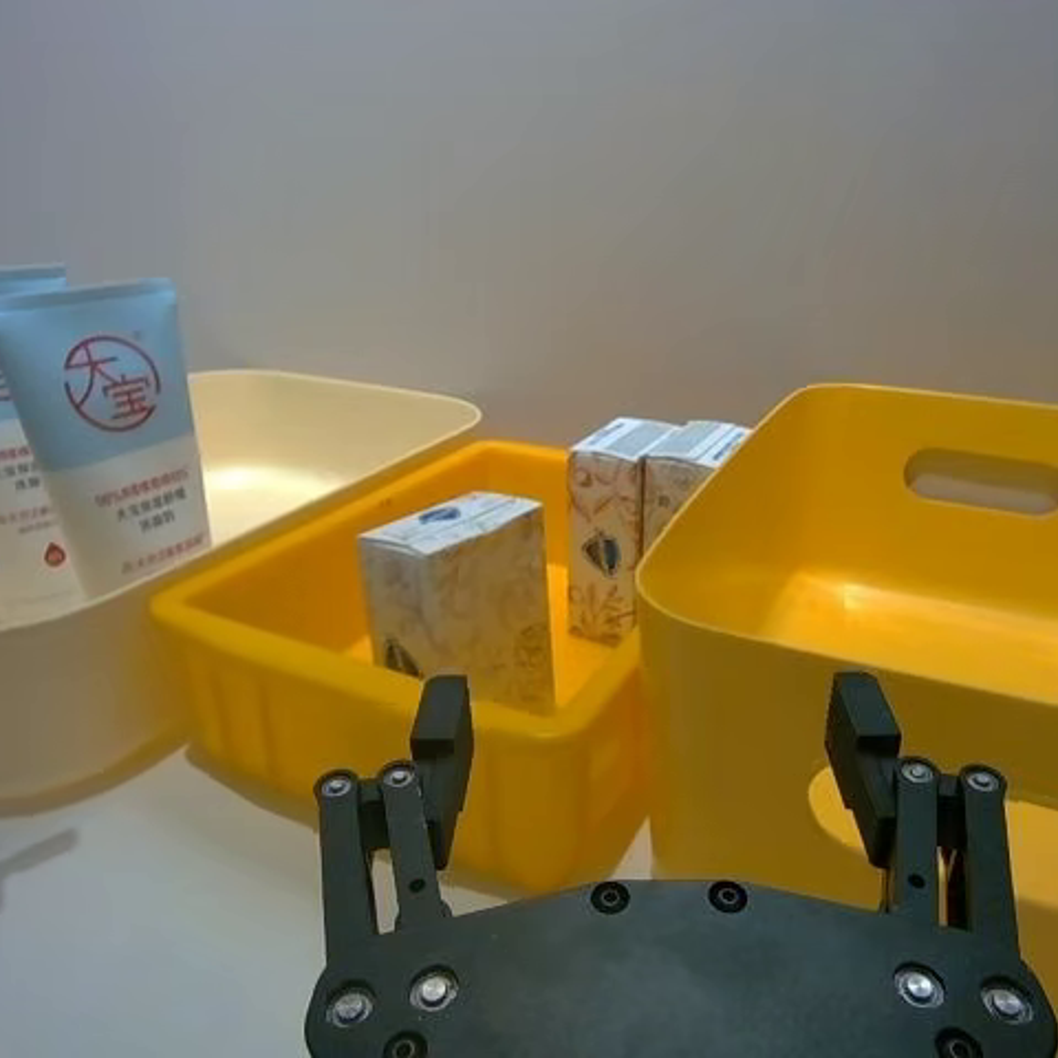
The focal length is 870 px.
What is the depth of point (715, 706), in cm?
22.6
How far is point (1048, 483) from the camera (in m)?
0.447
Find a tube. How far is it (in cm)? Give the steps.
Pixel: (93, 353)
Edges: (35, 449), (185, 392)
Apparent size = sqrt((185 - 35)^2 + (449 - 392)^2) = 160 px
True size ≈ 6.2 cm
Depth = focal length * true size / apparent size = 870 * 6.2 / 160 = 33.7 cm
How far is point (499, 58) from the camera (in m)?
0.483
